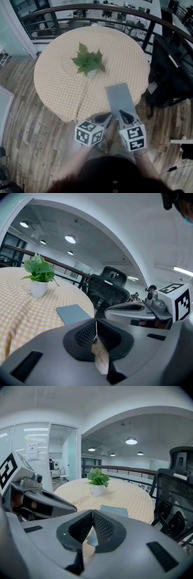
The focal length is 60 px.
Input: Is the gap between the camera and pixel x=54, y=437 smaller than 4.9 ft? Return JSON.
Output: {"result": false}
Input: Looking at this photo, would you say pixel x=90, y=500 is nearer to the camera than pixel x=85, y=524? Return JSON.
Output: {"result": false}
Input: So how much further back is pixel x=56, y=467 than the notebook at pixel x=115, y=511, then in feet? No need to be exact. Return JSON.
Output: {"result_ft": 9}
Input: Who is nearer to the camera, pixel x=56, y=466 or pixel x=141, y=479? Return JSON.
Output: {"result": "pixel x=56, y=466"}
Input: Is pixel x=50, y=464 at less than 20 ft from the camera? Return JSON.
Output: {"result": true}
